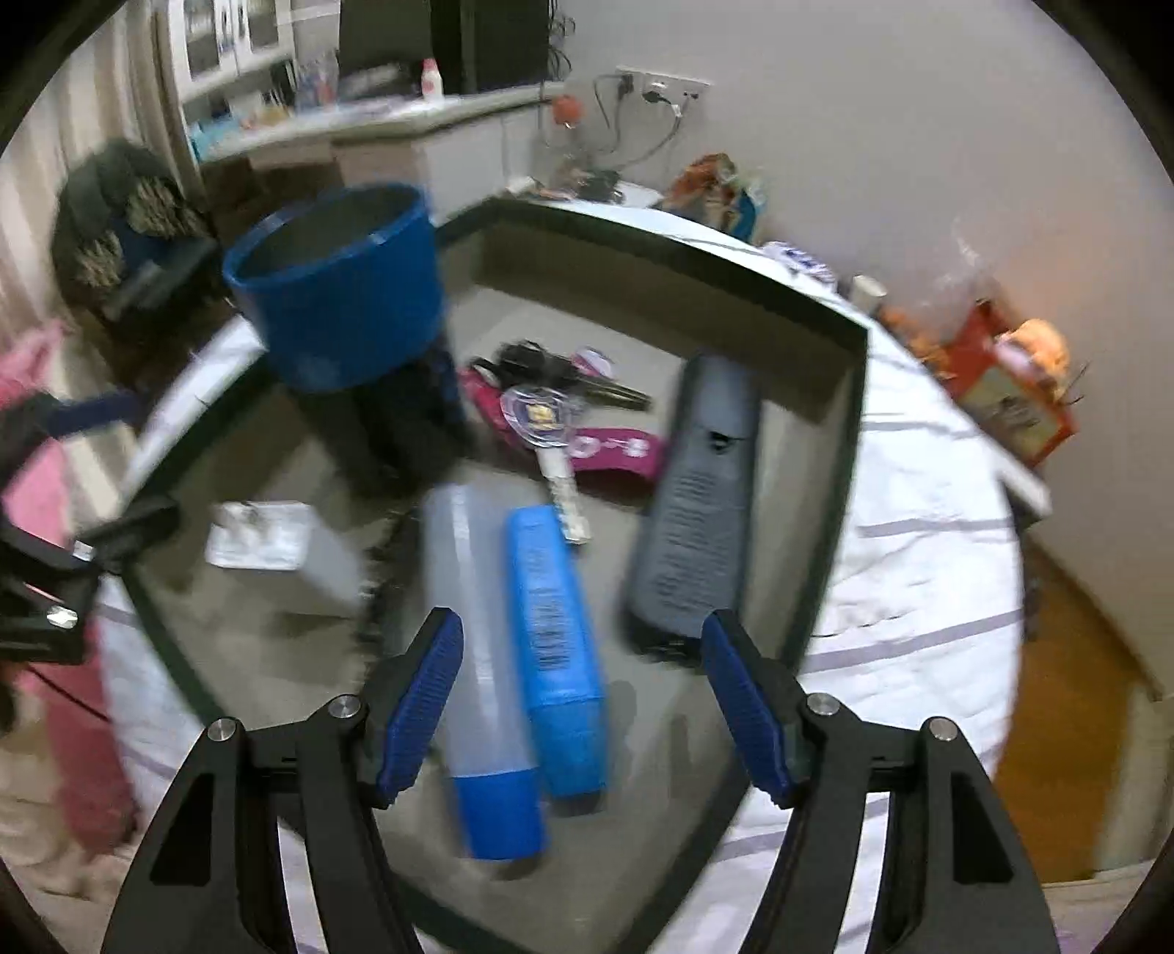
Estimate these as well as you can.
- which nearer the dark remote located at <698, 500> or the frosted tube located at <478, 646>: The frosted tube.
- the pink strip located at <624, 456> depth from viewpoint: 17.7 centimetres.
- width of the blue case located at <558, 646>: 2.3 centimetres.
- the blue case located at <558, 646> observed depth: 12.4 centimetres.
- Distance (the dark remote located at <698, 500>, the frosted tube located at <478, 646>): 9.3 centimetres.
